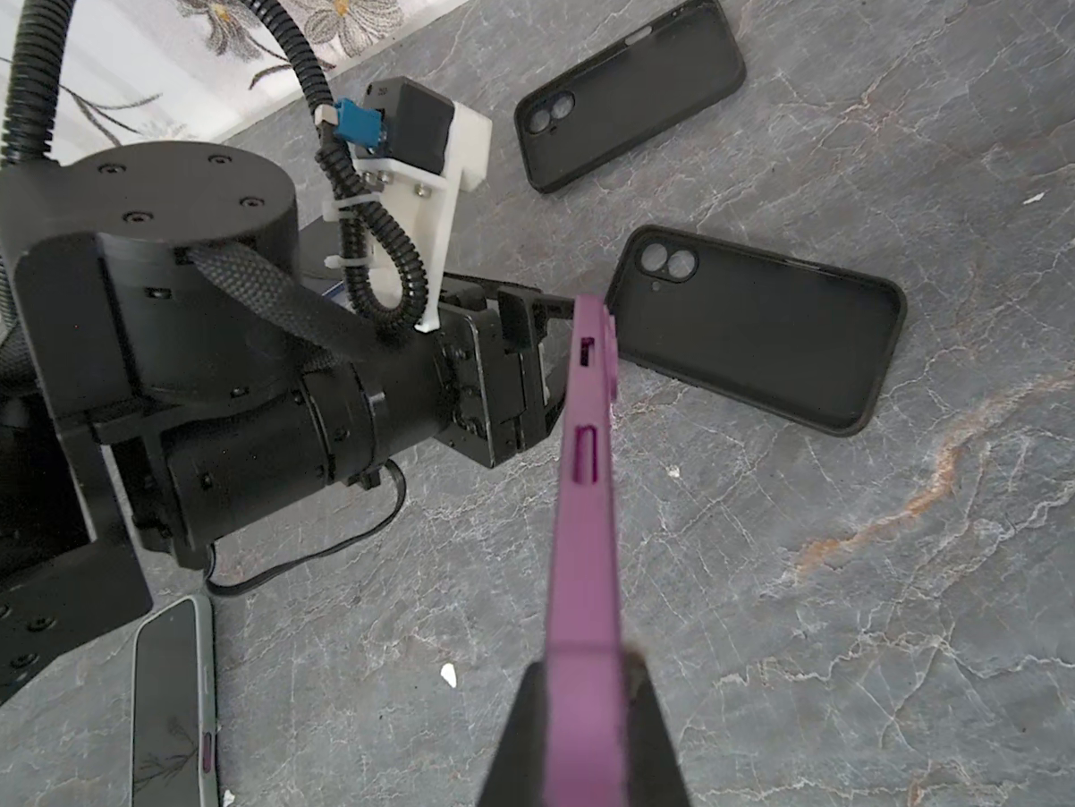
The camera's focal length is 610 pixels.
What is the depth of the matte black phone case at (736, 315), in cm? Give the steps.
Real span: about 15.1 cm
Opposite edges: (614, 275), (887, 366)
Span in the image = sqrt((887 - 614)^2 + (366 - 275)^2) = 288 px
Distance = focal length * real span / span in the image = 610 * 15.1 / 288 = 32.0 cm
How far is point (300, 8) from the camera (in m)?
0.558
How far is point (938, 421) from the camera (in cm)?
26.6
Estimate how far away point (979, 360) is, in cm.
26.6
